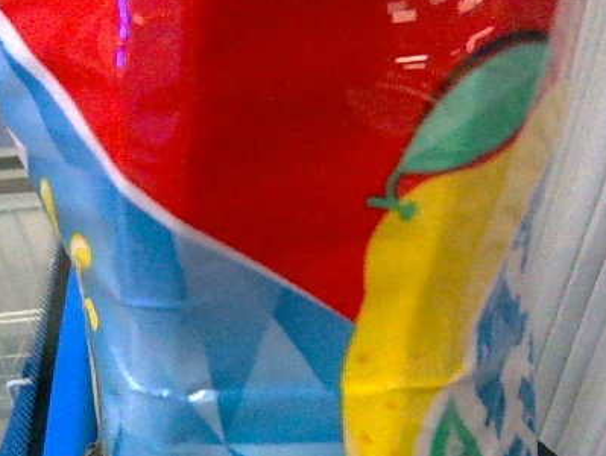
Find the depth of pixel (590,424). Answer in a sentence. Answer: The camera is 64.5 cm from pixel (590,424).
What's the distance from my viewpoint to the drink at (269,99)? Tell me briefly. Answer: Depth: 5.2 cm.
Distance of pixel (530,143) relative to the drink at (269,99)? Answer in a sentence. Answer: I get 2.5 cm.
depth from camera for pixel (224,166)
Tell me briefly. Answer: Estimated at 5.3 cm.
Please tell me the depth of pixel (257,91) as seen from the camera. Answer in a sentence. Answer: That's 5.2 cm.
